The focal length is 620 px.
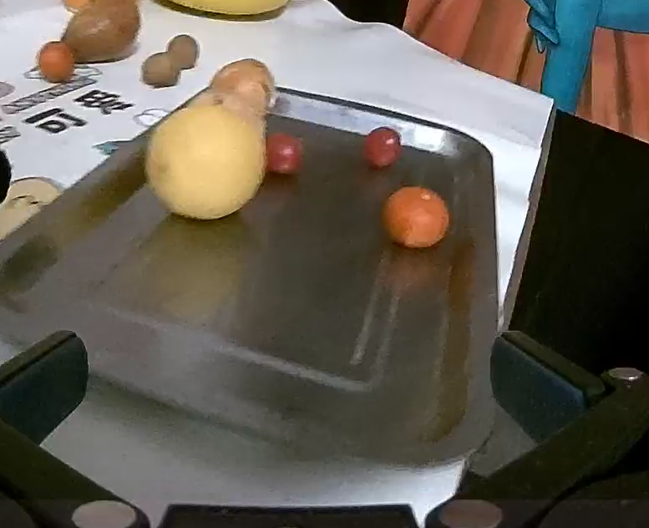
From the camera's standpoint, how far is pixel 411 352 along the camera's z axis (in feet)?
0.831

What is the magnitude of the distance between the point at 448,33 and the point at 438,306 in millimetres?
763

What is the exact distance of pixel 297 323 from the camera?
25.8cm

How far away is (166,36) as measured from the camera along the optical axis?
546mm

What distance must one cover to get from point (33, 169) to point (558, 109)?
2.739 ft

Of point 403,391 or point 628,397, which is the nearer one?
point 628,397

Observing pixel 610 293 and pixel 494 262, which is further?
pixel 610 293

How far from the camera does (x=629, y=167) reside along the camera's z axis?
93.1cm

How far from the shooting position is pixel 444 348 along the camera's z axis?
257mm

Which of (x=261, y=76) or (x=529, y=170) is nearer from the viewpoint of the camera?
(x=261, y=76)

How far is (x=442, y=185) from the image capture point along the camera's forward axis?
15.28 inches

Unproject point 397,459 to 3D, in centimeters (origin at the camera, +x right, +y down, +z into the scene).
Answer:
(2.3, 6.2, 19.2)

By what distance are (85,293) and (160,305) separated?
0.106ft

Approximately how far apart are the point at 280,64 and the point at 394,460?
429mm

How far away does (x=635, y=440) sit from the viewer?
75 millimetres

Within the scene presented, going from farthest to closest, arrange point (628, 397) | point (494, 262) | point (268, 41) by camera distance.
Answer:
point (268, 41) > point (494, 262) > point (628, 397)

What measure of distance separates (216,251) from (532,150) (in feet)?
0.964

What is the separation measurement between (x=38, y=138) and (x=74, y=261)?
0.412 feet

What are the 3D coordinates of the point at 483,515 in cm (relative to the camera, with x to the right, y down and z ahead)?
(1.7, 2.6, 6.0)

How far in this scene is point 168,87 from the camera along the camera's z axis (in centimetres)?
44.7

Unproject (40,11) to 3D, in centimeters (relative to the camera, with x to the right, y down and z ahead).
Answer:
(-28.0, -24.4, 53.3)

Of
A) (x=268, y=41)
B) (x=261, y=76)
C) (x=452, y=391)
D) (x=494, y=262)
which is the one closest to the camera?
(x=452, y=391)

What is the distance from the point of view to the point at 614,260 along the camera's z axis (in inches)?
40.13
